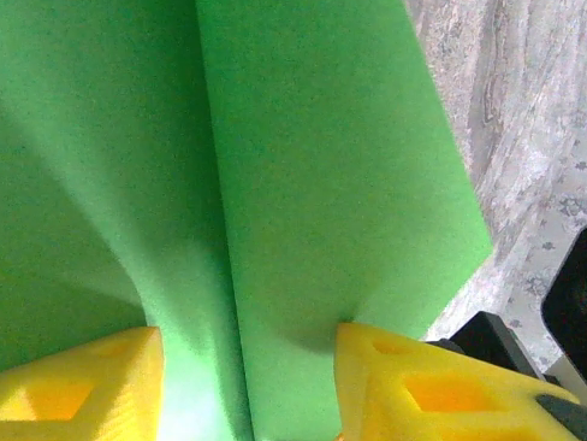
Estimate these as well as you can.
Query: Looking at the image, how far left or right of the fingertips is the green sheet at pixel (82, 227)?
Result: 2.5 centimetres to the left
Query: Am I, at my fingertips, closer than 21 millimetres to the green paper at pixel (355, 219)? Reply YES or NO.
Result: NO
